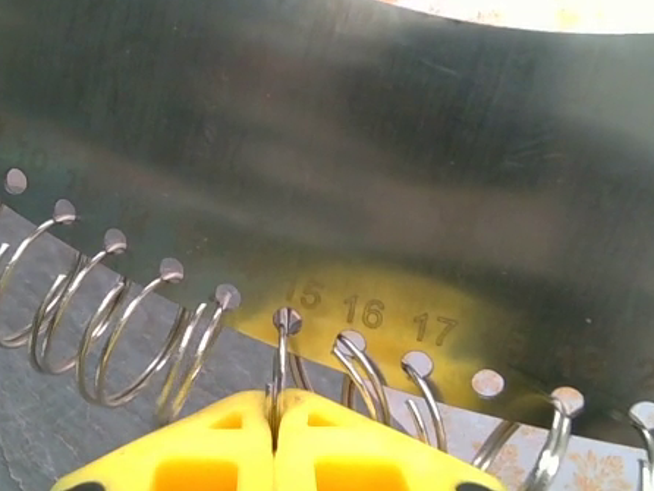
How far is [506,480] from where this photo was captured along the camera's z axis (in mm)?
609

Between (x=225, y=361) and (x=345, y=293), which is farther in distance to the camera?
(x=225, y=361)

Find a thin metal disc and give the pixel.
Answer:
[244, 107]

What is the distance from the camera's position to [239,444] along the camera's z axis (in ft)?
0.242

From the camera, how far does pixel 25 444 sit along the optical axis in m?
0.352

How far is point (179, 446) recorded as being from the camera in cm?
7.3

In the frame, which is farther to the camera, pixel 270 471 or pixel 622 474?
pixel 622 474

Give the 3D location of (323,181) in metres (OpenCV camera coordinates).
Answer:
(-0.001, -0.010, 0.090)

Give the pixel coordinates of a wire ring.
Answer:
[134,349]

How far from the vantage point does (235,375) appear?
0.547m

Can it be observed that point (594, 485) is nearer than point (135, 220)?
No

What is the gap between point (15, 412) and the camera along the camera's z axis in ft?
1.202

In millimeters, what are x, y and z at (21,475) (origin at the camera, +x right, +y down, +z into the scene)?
(-181, 137, 333)

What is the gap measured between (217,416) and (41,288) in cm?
47.2

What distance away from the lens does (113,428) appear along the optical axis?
40.6 cm

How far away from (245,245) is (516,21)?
631 mm

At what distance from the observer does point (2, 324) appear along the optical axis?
42.3cm

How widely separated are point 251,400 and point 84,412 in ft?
1.198

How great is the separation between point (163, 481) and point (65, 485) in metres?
0.012
